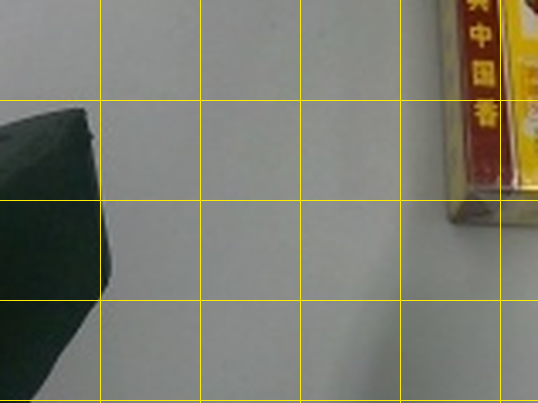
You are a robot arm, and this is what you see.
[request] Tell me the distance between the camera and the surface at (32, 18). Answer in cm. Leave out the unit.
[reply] 20.6
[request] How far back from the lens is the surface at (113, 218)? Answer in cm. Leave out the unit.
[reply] 18.5
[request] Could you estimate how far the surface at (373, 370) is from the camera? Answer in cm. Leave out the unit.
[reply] 17.0
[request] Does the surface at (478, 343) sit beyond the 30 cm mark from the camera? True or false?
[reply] false
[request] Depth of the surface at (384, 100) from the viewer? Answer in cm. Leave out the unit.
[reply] 19.6
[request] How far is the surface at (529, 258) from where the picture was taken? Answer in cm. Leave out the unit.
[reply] 17.9
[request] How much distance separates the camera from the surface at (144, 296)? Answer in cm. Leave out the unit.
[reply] 17.8
